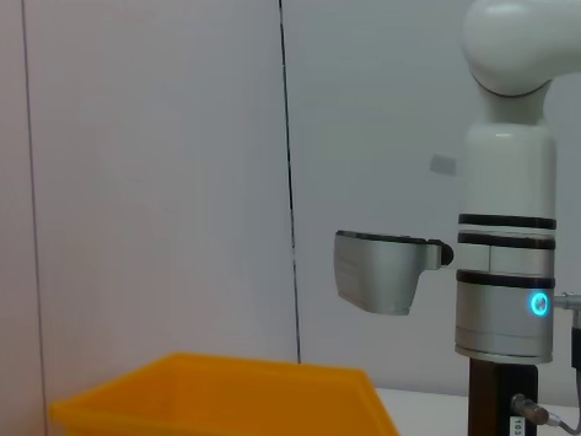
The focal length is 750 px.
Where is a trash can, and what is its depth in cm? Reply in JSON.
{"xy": [229, 398], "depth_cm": 62.0}
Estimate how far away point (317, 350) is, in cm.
94.2
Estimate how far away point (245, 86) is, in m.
0.861
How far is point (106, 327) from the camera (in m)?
0.647
